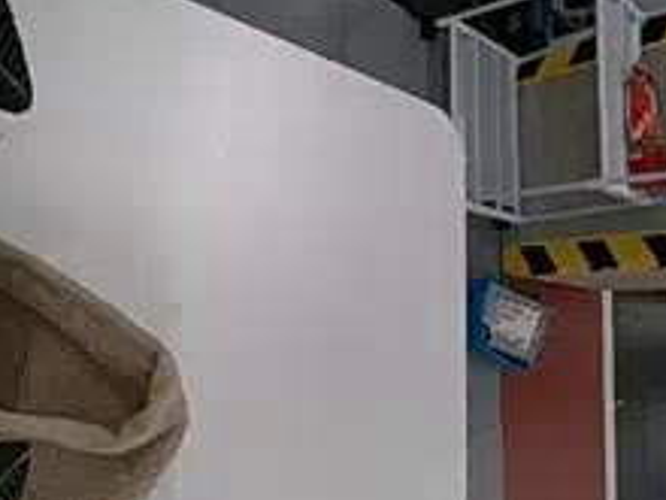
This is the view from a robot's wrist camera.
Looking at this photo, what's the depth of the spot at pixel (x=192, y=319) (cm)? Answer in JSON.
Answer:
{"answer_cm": 33.0}
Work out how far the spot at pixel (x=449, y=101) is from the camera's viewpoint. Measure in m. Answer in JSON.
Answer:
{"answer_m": 2.079}
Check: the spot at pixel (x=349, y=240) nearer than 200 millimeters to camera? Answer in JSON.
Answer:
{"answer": false}
